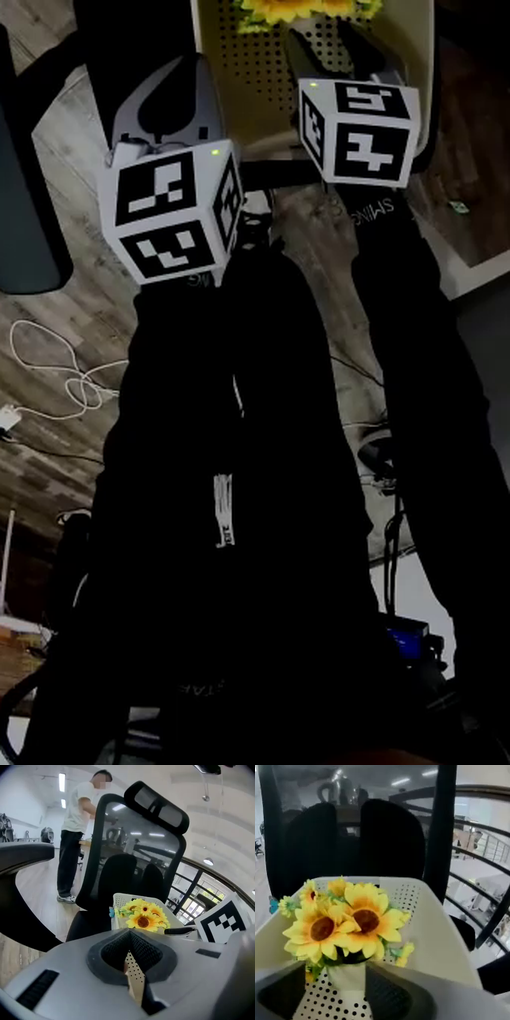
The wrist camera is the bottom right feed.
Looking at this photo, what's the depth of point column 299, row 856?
About 24.5 cm.
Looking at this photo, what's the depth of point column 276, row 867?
About 23.4 cm.
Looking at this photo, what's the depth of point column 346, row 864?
About 27.5 cm.
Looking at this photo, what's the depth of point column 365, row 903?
About 13.5 cm.
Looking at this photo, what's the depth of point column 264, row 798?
About 17.2 cm.
